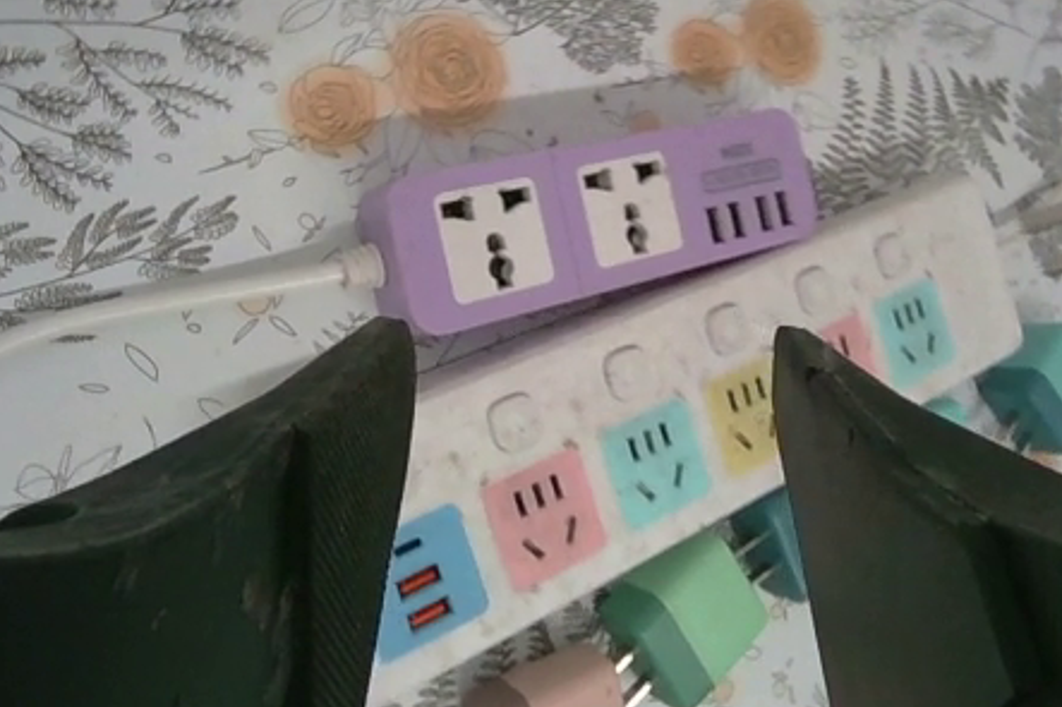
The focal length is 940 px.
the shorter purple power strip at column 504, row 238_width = 2 in
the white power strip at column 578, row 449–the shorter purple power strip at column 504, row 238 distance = 3 in
